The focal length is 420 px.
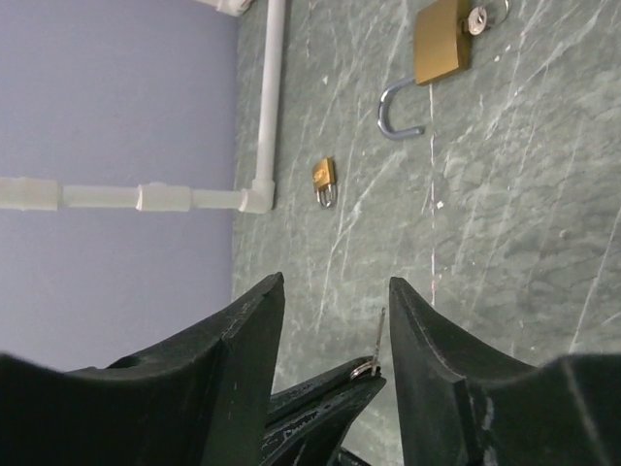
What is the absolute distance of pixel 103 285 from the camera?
0.710 meters

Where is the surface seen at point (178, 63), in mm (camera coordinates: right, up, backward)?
(-236, 304, -777)

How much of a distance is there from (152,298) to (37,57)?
0.411 m

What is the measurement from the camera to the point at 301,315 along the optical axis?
556 mm

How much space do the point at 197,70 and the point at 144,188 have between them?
0.347 metres

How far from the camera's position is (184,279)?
774 millimetres

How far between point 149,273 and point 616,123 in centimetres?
69.9

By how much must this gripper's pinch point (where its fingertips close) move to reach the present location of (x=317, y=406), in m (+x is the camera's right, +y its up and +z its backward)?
(-0.006, -0.052, -0.021)

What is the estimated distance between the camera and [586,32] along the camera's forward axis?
24.9 centimetres

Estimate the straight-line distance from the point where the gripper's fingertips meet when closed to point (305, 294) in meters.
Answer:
0.407

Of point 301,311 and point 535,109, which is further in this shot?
point 301,311

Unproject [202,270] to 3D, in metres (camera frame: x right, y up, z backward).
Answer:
(-0.195, -0.068, -0.790)

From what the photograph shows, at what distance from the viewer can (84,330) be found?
27.42 inches

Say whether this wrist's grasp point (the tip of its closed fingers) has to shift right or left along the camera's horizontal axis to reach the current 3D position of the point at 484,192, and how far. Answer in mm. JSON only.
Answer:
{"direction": "right", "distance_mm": 125}

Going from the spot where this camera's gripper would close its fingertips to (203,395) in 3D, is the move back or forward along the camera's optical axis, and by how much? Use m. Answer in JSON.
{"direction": "back", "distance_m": 0.081}

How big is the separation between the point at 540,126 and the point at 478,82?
7.1 cm

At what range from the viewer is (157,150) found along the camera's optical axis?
75.6cm

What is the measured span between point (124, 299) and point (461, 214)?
59.5 cm

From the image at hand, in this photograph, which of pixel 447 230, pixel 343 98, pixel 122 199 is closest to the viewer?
pixel 447 230

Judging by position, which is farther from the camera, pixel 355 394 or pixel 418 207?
pixel 418 207

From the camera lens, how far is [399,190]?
399 millimetres

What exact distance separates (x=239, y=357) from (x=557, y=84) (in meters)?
0.280

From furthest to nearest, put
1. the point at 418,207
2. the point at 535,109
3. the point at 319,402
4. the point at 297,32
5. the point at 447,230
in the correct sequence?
the point at 297,32 > the point at 418,207 > the point at 447,230 > the point at 535,109 > the point at 319,402

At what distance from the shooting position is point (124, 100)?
0.732 metres

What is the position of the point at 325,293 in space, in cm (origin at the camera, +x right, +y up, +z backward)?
(1.9, -7.3, -50.6)

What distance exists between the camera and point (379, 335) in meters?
0.414

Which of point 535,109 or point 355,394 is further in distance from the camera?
point 535,109
